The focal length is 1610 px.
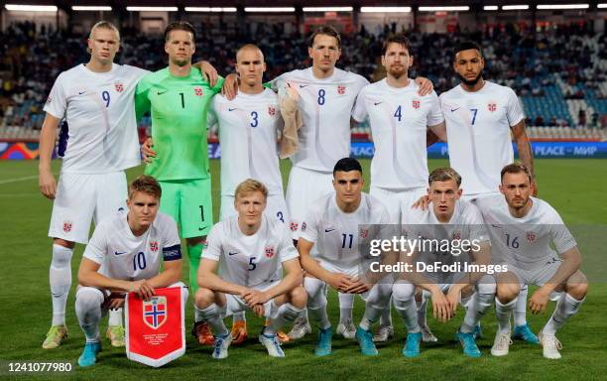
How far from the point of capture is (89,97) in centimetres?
1251

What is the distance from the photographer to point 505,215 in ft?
39.3

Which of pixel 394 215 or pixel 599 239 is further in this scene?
pixel 599 239

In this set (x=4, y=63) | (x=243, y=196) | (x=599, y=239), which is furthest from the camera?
(x=4, y=63)

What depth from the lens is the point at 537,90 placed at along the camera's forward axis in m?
75.1

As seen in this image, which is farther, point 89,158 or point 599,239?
point 599,239

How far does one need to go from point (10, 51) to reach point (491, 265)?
6952 centimetres

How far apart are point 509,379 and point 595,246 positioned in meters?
11.0

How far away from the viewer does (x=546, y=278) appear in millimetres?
12117

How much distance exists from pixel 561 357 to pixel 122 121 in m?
3.99

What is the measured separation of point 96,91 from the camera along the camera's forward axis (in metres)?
12.5

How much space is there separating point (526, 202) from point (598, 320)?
7.26 ft

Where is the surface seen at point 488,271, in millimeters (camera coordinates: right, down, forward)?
(1313, 574, 11406)

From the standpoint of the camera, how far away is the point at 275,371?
34.8ft

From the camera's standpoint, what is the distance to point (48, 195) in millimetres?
12219

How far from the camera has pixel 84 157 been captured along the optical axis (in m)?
12.6

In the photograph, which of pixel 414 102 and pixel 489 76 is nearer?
pixel 414 102

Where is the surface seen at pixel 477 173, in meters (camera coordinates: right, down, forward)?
(1.39, -0.14, 12.85)

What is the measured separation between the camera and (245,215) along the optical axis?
11.3 metres

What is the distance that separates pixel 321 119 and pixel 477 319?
2.58 meters

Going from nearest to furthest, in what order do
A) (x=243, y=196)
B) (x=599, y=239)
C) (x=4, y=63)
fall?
1. (x=243, y=196)
2. (x=599, y=239)
3. (x=4, y=63)

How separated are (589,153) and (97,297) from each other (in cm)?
4587

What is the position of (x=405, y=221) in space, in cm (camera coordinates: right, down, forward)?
(78, 24, 1227)
